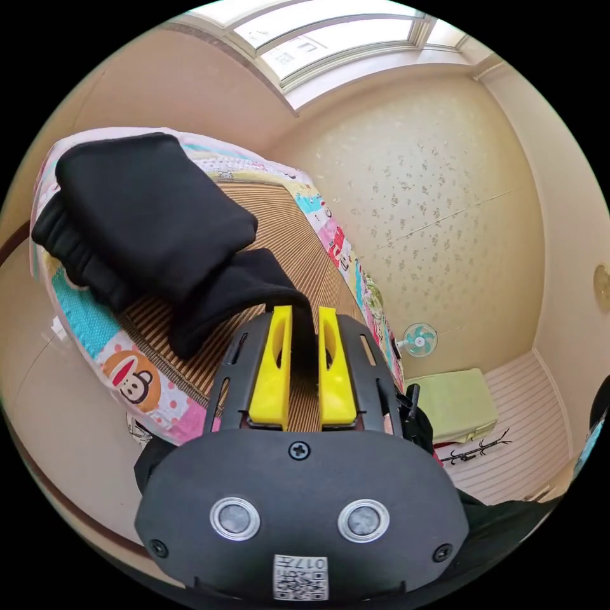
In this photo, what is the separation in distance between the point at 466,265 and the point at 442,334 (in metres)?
1.014

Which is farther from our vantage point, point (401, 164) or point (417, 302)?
point (417, 302)

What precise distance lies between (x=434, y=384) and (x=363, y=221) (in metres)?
2.626

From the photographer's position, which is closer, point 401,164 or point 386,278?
point 401,164

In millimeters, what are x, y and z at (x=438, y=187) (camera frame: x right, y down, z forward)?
(1305, -1245, 1262)

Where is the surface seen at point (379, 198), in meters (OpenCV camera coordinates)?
(0.708, -1.116, 1.501)

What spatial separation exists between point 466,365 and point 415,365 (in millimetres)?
997

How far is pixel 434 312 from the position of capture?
198.1 cm

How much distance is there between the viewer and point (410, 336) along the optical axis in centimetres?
195.2

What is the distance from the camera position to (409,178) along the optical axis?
4.294 feet

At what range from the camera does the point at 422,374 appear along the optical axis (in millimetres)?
2552

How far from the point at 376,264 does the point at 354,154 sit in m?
1.184

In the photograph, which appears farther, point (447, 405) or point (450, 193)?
point (447, 405)

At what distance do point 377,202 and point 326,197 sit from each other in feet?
1.671

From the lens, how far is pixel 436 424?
1.879 metres

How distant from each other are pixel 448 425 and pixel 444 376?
0.814 metres

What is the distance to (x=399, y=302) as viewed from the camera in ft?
6.640

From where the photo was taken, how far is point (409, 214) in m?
1.503

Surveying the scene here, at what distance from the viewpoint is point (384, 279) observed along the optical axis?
1.929 metres

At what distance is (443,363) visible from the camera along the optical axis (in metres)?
2.339

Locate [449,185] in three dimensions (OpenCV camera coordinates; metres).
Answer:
(1.436, -1.271, 1.210)
